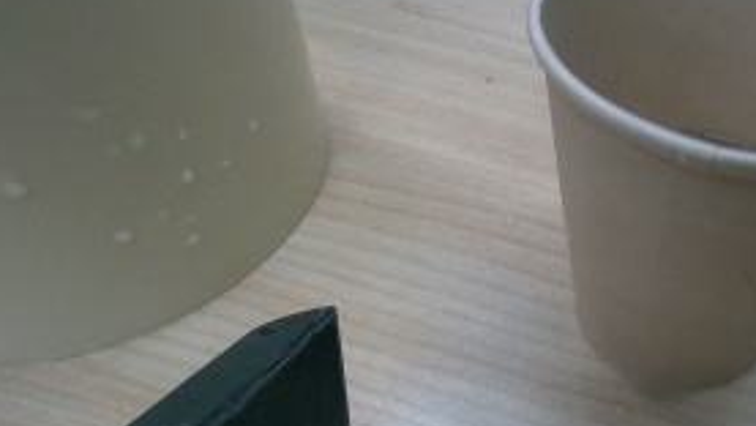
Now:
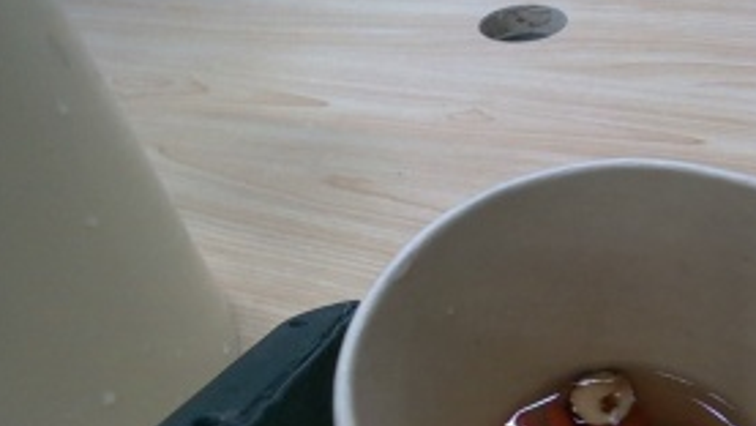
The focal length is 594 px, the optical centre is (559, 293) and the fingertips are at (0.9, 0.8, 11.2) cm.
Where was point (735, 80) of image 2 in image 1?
out of view
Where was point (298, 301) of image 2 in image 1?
[379, 100]
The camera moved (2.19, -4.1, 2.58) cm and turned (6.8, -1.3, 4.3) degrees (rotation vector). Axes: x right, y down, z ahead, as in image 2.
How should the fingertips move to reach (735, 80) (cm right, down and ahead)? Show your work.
Same point in image 1: out of view, so can't triangulate
Depth: about 27.6 cm
Right of the camera = (x - centre x) * depth / focal length = (735 - 559) * 27.6 / 594 = 8.2 cm
Down from the camera = (y - centre y) * depth / focal length = (80 - 293) * 27.6 / 594 = -9.9 cm
From the fingertips = (right, down, depth) - fingertips = (8.2, -9.9, 27.6) - (0.9, 0.8, 11.2) = (7.3, -10.7, 16.4) cm
Between the fingers? no
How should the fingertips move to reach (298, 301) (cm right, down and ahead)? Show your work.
Same point in image 1: (379, 100)
Lens distortion: small
Without the rotation = (379, 100) rotated by (-6.8, 1.3, -4.3) degrees = (388, 189)
Shift in y = 189 - 301 = -112 px
Pixels from centre = 189 - 293 = -104 px
Depth = (focal length * move down - pixels from centre * move ahead) / shift = (594 * (-4.1) - (-104) * 2.58) / (-112) = (-2435.4 - (-268.32)) / (-112) = -2167.08 / (-112) = 19.3 cm
Right of the camera = (x - centre x) * depth / focal length = (298 - 559) * 19.3 / 594 = -8.5 cm
Down from the camera = (y - centre y) * depth / focal length = (301 - 293) * 19.3 / 594 = 0.3 cm
From the fingertips = (right, down, depth) - fingertips = (-8.5, 0.3, 19.3) - (0.9, 0.8, 11.2) = (-9.4, -0.5, 8.1) cm
Between the fingers? no
